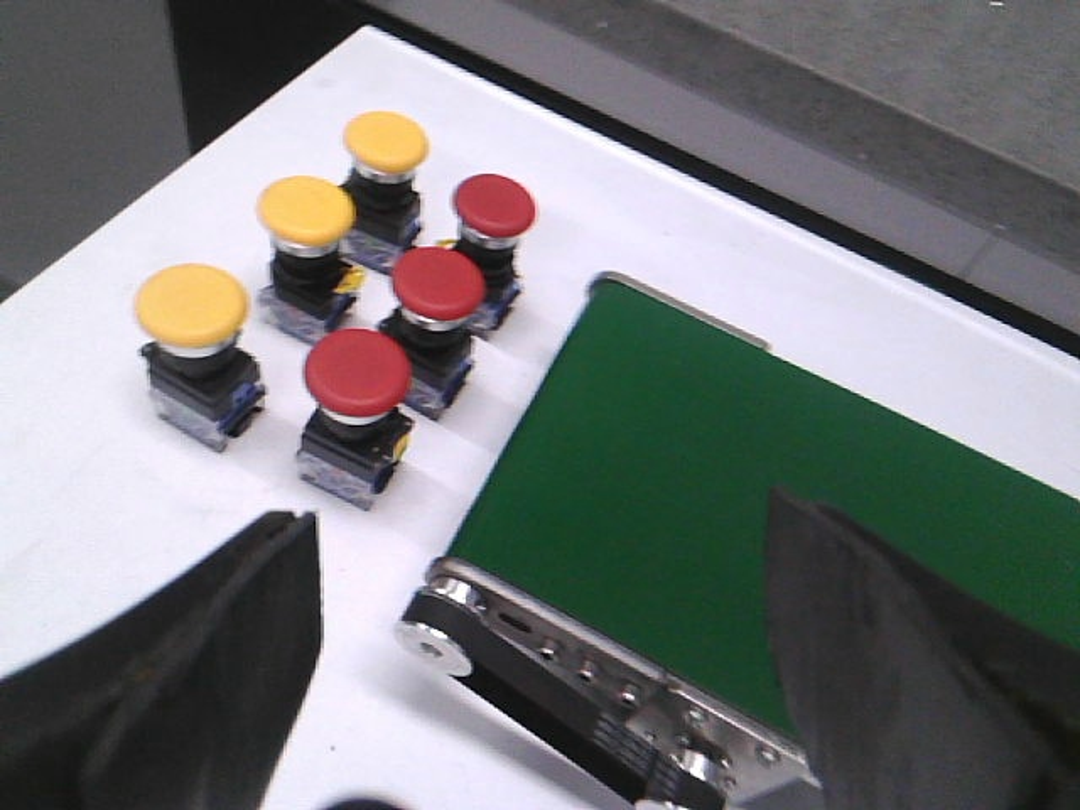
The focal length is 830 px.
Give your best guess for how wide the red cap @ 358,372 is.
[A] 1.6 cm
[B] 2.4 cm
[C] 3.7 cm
[C]
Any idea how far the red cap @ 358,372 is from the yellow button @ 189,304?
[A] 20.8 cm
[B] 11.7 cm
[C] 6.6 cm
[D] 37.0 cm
[C]
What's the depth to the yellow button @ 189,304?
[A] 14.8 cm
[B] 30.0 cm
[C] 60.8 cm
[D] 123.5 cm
[B]
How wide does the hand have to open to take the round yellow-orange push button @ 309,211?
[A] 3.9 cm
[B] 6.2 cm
[A]
